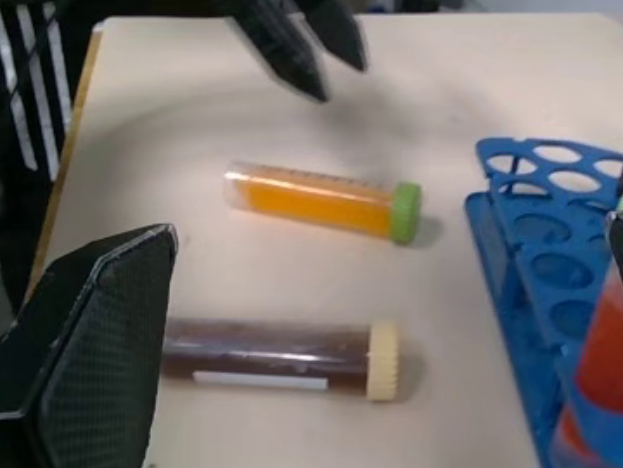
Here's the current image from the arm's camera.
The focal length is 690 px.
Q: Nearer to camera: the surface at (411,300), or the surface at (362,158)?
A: the surface at (411,300)
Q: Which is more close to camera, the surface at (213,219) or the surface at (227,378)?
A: the surface at (227,378)
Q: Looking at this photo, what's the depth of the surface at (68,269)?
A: roughly 7.9 cm
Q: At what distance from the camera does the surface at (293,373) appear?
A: roughly 27.5 cm
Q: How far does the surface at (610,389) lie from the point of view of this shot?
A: roughly 21.7 cm
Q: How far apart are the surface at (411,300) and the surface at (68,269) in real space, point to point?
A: roughly 27.8 cm
